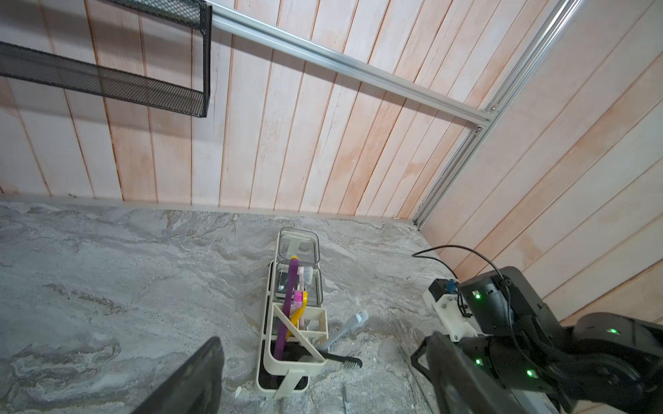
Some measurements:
> Sideways, where's the purple brush compared to the fingertips? (in millimetres)
42 mm to the left.
> how far in front of the tool tip is the purple brush, along the approach
(in millimetres)
Around 179 mm.
